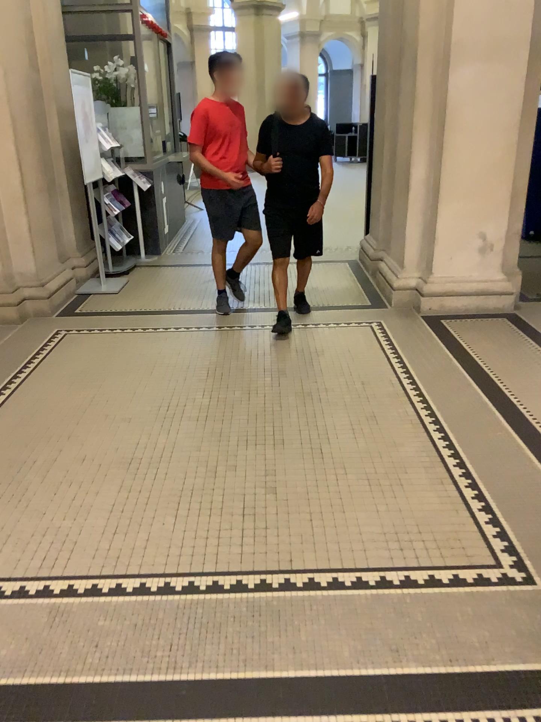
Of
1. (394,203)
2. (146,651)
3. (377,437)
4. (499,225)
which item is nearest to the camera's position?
(146,651)

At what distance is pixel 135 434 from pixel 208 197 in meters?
2.26

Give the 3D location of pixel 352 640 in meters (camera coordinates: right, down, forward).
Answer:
(0.24, 0.84, 1.75)

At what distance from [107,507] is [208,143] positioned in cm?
286

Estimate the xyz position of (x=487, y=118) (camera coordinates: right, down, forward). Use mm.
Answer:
(1530, -1644, 4199)

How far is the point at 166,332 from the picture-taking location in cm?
433

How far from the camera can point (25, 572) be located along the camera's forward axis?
6.74ft

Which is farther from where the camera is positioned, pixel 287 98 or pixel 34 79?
pixel 34 79

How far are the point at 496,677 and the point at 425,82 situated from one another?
391 centimetres

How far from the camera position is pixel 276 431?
9.66 feet

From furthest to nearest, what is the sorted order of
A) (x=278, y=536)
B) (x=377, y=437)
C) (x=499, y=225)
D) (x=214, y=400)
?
(x=499, y=225)
(x=214, y=400)
(x=377, y=437)
(x=278, y=536)

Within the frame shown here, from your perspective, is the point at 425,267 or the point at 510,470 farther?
the point at 425,267

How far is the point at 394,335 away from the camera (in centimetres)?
416

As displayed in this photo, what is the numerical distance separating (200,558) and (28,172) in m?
3.59

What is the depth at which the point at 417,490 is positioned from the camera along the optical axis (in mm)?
2451

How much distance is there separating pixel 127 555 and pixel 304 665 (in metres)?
0.75

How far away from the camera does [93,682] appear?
165 cm

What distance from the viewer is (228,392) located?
3.37 m

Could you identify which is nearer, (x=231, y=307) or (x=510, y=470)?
(x=510, y=470)

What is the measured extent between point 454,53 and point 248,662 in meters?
4.01

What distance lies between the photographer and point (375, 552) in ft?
6.90

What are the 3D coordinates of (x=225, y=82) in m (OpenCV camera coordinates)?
(-0.31, -1.93, 4.26)

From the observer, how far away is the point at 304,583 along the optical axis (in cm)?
198
